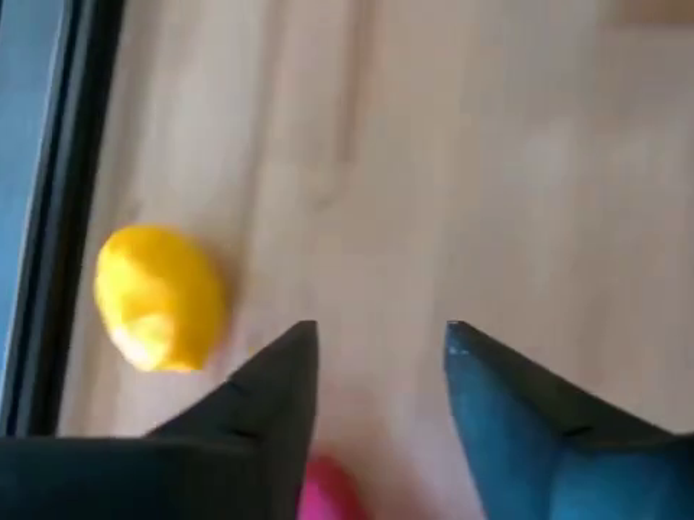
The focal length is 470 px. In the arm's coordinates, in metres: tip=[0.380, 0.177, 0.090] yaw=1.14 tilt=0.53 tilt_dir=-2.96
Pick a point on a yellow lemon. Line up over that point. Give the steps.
Yellow lemon: pixel (159, 293)
Spot straight below the gripper: (439, 325)
Gap right in the image: about -0.105 m
Gap up in the image: about 0.013 m
Image right, in the arm's axes = (cos(yaw), sin(yaw)) = (cos(1.14), sin(1.14)) = (0.418, 0.909)
Image up, in the arm's axes = (-sin(yaw), cos(yaw)) = (-0.909, 0.418)
Move = gap right * image right + gap up * image up = -0.105 * (0.418, 0.909) + 0.013 * (-0.909, 0.418) = (-0.056, -0.090) m
Target = tip + move = (0.380, 0.177) + (-0.056, -0.090) = (0.324, 0.087) m
Distance to move = sqrt((-0.056)^2 + (-0.090)^2) = 0.106 m
Already lined up (within 0.02 m)? 0.106 >= 0.02, so no
